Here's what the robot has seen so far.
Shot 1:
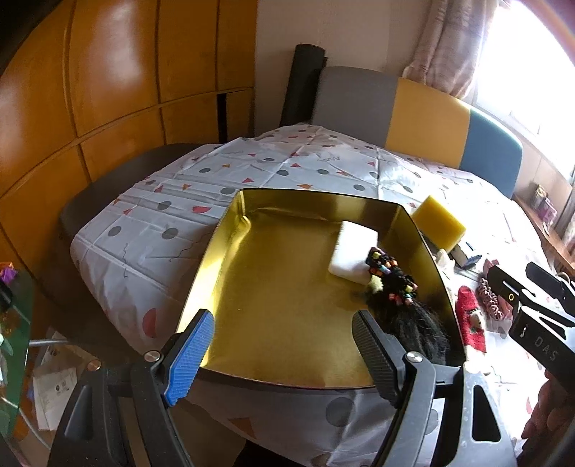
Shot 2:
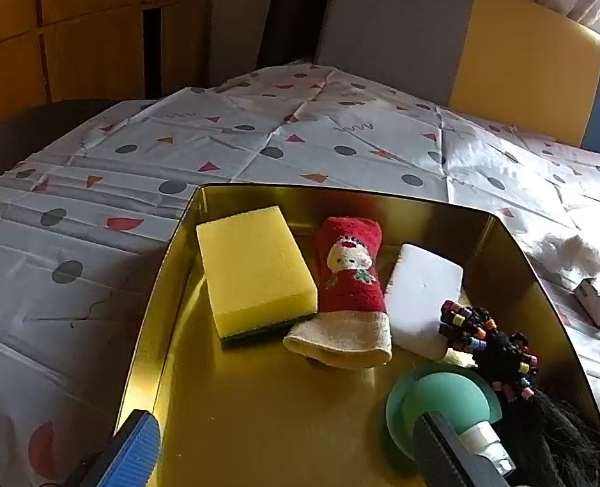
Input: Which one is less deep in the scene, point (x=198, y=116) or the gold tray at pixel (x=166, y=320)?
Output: The gold tray at pixel (x=166, y=320).
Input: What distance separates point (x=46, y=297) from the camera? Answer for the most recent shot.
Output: 27.1cm.
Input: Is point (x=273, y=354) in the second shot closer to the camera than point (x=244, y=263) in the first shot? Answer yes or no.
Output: Yes.
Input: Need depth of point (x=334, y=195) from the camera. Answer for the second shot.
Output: 33.6cm.
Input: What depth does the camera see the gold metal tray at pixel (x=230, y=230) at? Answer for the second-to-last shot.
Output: 31.3cm.
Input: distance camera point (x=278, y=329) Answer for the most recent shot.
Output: 26.9cm.
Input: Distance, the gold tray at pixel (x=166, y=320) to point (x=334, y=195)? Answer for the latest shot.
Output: 17.4cm.
